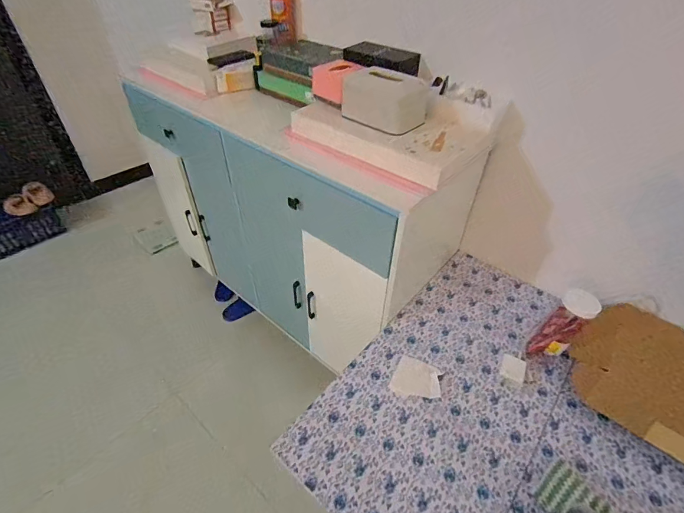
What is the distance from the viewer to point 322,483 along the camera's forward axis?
2.155ft

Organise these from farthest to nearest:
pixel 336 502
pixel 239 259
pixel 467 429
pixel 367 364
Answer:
pixel 239 259 > pixel 367 364 > pixel 467 429 > pixel 336 502

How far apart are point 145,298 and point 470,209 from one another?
5.214 ft

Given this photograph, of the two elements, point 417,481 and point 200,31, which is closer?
point 417,481

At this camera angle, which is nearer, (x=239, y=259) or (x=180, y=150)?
(x=180, y=150)

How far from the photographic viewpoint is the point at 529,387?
31.47 inches

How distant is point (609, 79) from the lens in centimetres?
73.5

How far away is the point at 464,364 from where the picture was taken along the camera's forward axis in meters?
0.839

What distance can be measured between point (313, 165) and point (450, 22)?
1.473 feet

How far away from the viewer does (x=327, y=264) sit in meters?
0.961

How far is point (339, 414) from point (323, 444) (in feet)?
0.220

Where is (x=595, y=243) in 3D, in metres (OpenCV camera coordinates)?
(0.650, -0.034, 0.923)

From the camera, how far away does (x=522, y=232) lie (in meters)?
1.029

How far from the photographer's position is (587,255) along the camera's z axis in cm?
94.8

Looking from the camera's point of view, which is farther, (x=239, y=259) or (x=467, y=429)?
(x=239, y=259)

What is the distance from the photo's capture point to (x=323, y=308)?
1113 millimetres

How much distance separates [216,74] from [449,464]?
1.168 metres

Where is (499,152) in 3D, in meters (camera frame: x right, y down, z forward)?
(0.411, -0.272, 0.939)

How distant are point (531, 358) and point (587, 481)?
0.836ft

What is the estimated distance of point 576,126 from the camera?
81.9 cm

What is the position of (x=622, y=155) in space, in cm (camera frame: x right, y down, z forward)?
(63.0, -22.6, 80.7)

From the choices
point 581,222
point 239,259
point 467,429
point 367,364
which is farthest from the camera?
point 239,259

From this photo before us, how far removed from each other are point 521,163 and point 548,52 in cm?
26.1
